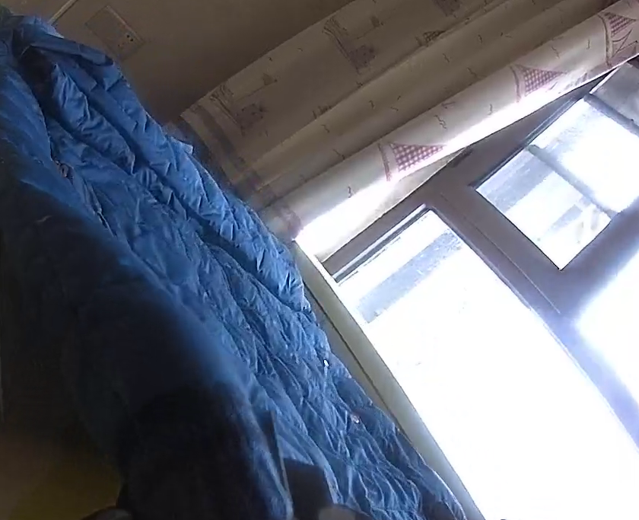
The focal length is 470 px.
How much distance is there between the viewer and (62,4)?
101.3 centimetres

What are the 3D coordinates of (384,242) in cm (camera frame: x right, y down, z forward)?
(19.9, -5.5, 143.9)

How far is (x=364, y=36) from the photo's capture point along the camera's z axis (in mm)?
1256

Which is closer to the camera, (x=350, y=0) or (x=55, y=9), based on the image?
(x=55, y=9)

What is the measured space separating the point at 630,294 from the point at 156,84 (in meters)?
1.46

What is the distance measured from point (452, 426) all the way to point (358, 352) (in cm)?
45.0

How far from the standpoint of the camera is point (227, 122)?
1.20 metres

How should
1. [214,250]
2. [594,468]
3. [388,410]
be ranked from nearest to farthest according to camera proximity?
[214,250] → [388,410] → [594,468]

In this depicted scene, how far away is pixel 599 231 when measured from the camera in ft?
3.80

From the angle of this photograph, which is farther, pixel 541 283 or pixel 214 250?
pixel 541 283

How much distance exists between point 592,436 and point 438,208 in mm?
774

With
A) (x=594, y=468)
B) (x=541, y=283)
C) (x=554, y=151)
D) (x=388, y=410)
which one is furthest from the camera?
(x=554, y=151)

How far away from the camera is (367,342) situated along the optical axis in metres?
0.82

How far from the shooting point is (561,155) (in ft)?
4.42

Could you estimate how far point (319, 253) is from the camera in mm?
1420

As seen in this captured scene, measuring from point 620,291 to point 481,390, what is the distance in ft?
1.48

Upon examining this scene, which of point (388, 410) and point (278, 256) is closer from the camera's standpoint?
point (278, 256)

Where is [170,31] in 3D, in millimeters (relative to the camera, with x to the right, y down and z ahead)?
(-404, -691, 1241)

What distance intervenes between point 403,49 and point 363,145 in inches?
18.06

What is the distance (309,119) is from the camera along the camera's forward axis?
3.896 feet

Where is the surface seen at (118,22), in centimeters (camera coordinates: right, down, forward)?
(-53.1, -69.9, 114.2)

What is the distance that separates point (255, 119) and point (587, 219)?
96.4 cm

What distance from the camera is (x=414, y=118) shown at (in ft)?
3.16
